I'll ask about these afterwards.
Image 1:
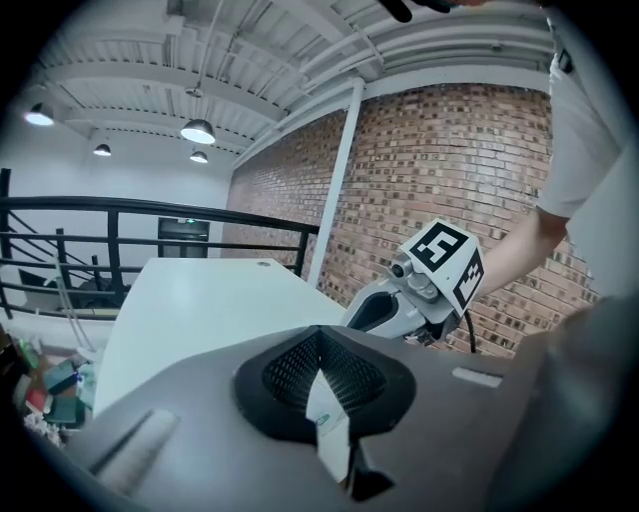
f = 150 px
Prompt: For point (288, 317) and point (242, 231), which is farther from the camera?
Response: point (242, 231)

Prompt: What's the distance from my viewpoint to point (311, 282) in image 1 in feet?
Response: 4.3

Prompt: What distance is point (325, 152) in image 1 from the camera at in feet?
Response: 4.9

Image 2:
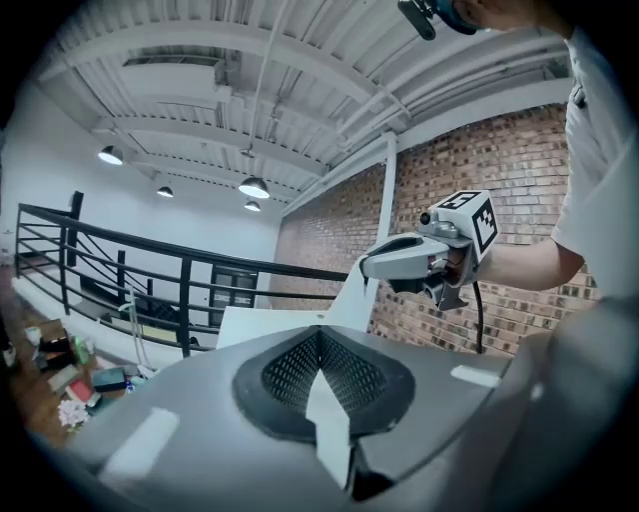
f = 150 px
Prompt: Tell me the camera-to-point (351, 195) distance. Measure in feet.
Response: 6.9

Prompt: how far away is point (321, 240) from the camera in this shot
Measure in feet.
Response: 8.7

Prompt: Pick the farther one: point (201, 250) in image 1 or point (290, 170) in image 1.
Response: point (201, 250) in image 1

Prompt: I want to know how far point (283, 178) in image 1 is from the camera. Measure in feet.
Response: 6.9

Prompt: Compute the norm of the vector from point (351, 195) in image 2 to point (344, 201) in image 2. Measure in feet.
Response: 0.6

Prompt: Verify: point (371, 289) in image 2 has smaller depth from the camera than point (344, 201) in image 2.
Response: yes

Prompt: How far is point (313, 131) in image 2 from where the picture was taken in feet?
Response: 6.7

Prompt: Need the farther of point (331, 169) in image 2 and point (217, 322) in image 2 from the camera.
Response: point (217, 322) in image 2

